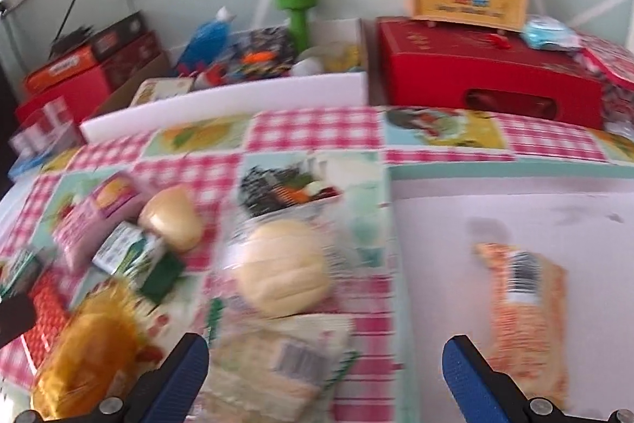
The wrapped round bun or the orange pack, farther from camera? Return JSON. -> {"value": "wrapped round bun"}
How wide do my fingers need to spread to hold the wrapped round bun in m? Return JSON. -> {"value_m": 0.055}
